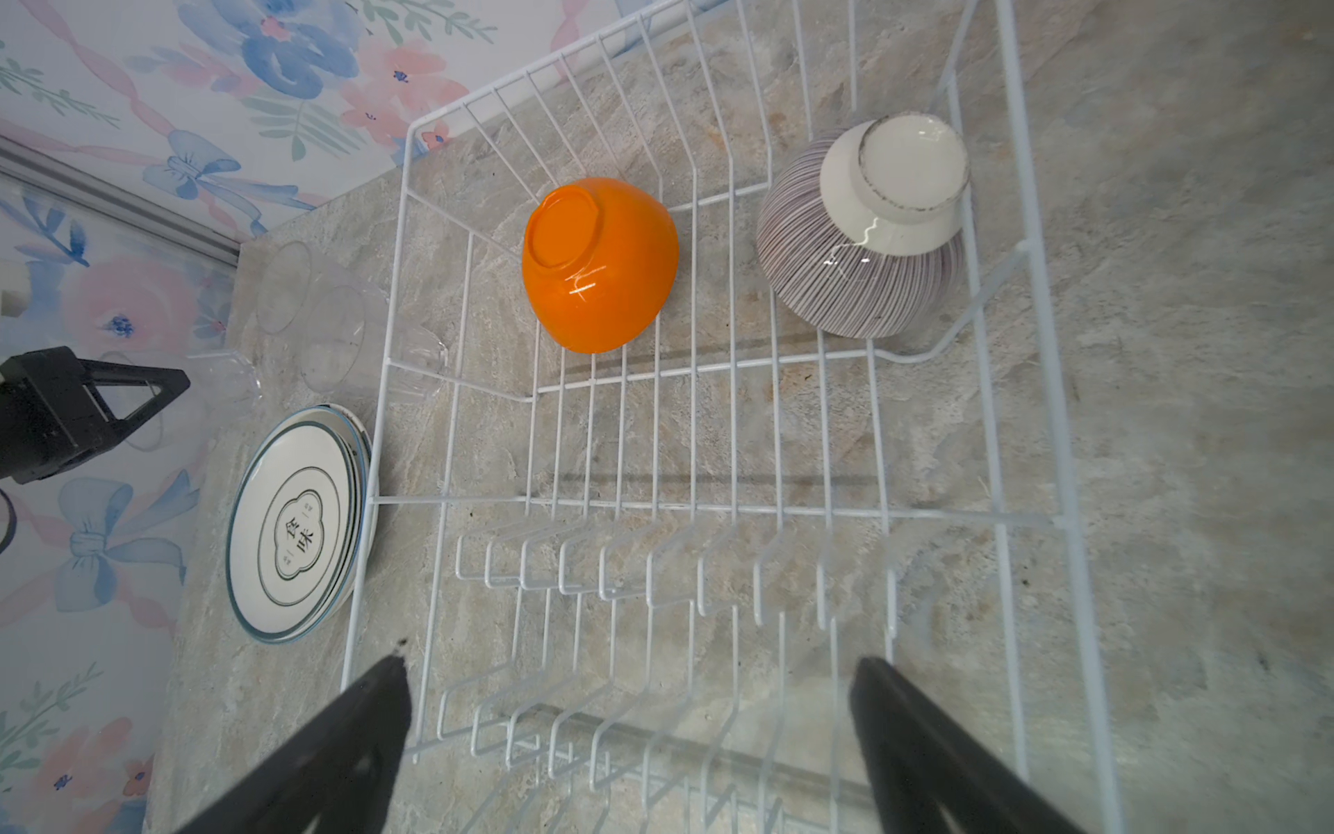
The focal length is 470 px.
distance between the small pale ribbed bowl @ (863, 293) and the orange bowl @ (599, 238): 15.1 cm
object width the orange bowl @ (599, 238): 10.1 cm
which farther the small pale ribbed bowl @ (863, 293) vs the orange bowl @ (599, 238): the orange bowl
